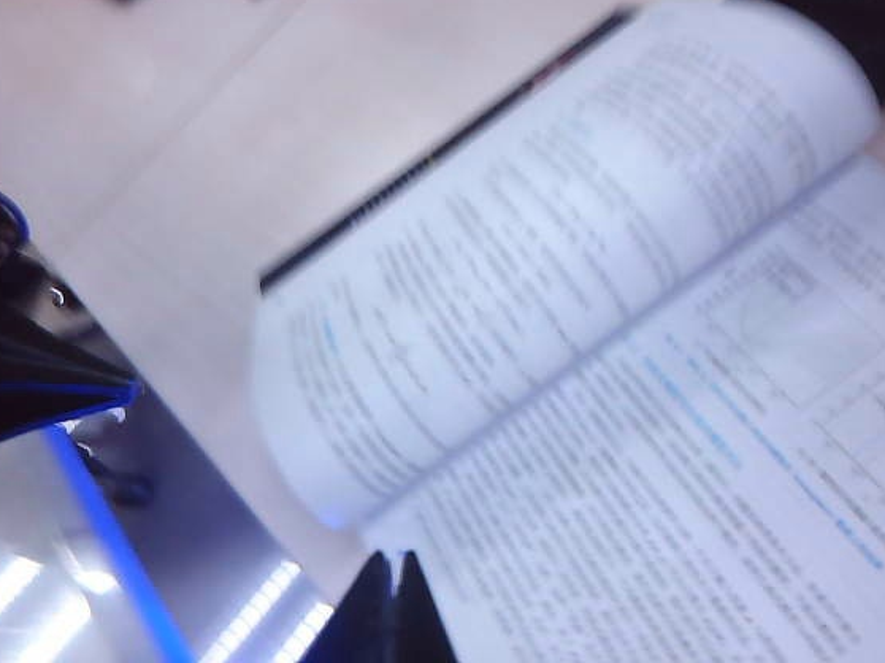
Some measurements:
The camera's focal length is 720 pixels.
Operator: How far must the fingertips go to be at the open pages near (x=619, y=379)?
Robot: 0.204 m in a straight line.
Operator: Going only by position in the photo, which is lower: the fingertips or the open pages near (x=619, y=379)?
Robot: In the photo, the fingertips appear lower than the open pages near (x=619, y=379).
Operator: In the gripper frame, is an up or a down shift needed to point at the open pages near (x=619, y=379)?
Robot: It's down in the gripper's frame.
